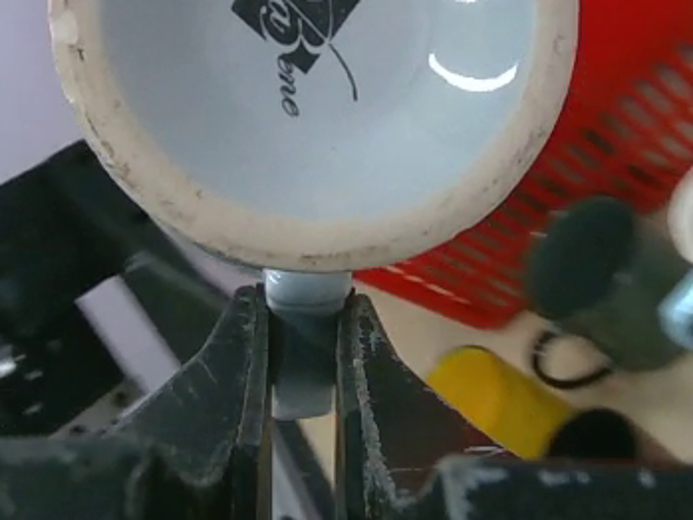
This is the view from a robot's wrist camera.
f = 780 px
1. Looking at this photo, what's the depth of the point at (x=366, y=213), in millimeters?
The depth is 96 millimeters.
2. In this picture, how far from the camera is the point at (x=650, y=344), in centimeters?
Its depth is about 49.1 centimeters.
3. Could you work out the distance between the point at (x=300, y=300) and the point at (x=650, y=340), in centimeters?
Somewhere around 41.6 centimeters.
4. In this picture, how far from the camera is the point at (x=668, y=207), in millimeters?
I'd estimate 571 millimeters.
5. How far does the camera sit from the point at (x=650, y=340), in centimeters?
Approximately 48.8 centimeters.
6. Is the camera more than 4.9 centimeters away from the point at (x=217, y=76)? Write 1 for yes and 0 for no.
1
